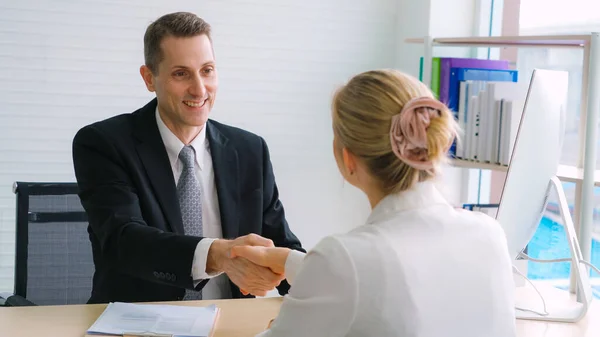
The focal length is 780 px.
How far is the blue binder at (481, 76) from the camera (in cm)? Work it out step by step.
Edge pixels: (449, 80), (517, 80)
Actual size: about 26.6 cm
Size in the image = 517 - 449 = 68 px
Depth = focal length * actual size / size in the image = 780 * 26.6 / 68 = 305.1 cm
